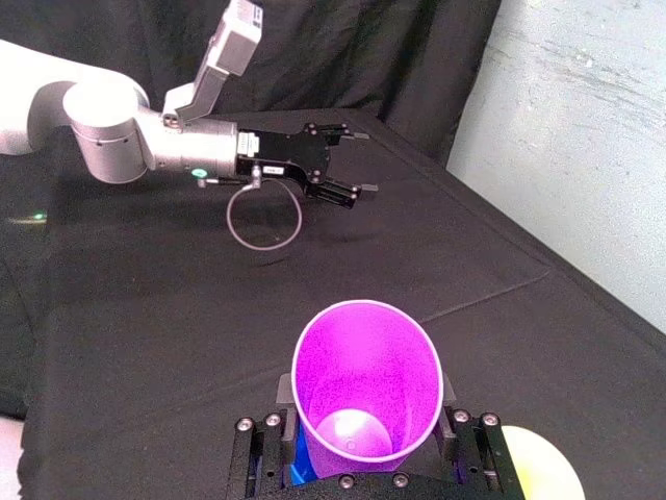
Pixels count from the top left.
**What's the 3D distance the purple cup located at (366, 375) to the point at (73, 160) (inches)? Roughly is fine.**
around 24 in

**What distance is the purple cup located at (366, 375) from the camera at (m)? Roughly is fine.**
around 0.19 m

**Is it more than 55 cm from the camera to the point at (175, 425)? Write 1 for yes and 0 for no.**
0

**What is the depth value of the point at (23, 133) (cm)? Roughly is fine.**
around 36 cm

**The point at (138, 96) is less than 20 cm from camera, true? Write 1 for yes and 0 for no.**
0

